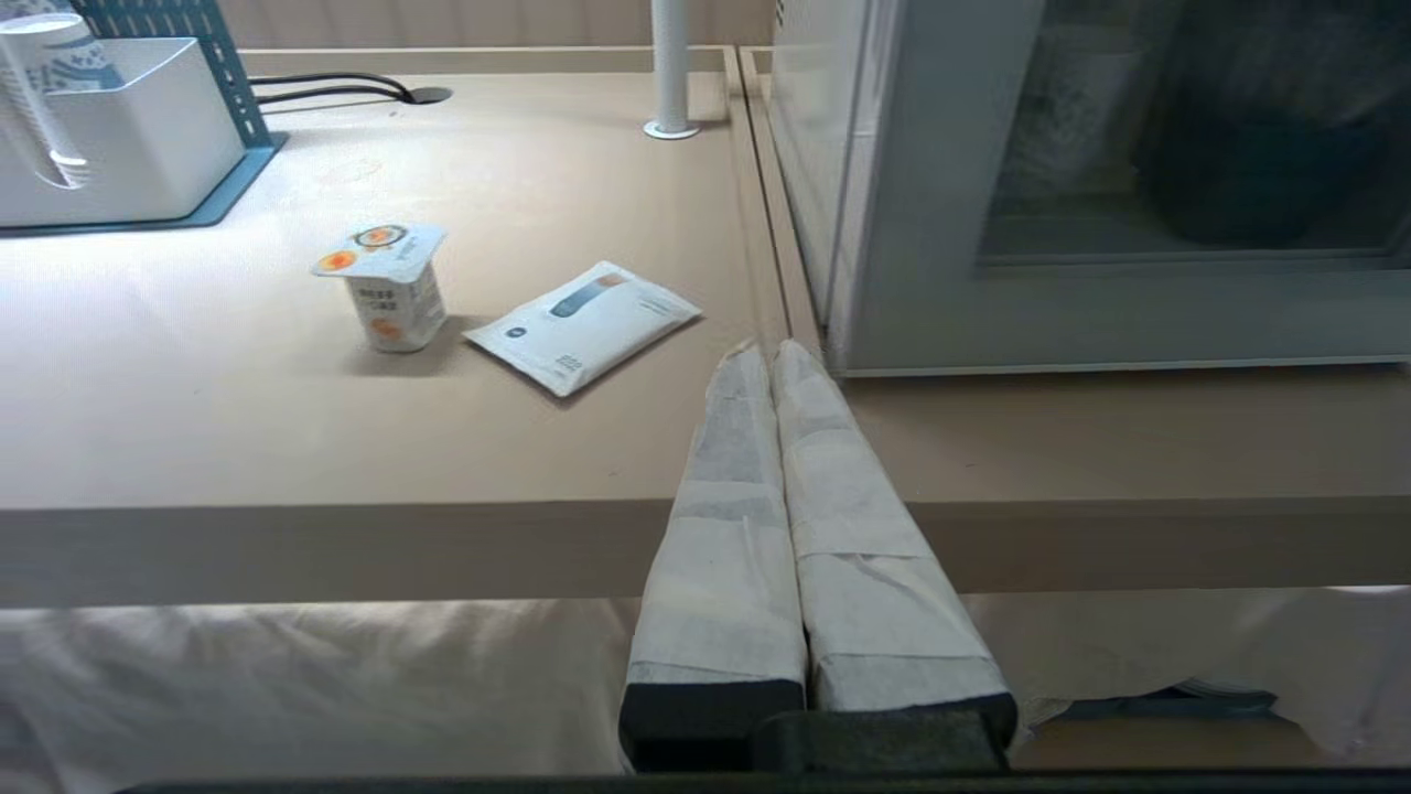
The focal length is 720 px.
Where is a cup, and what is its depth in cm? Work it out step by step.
Location: (384, 285)
Opposite edges: (377, 226), (381, 351)
Size in pixels = sqrt((381 - 377)^2 + (351 - 226)^2) = 125 px
Physical size: about 7.7 cm
Depth = focal length * physical size / size in pixels = 720 * 7.7 / 125 = 44.4 cm
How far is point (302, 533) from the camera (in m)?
0.374
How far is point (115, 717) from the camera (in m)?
0.702
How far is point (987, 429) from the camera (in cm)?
40.3
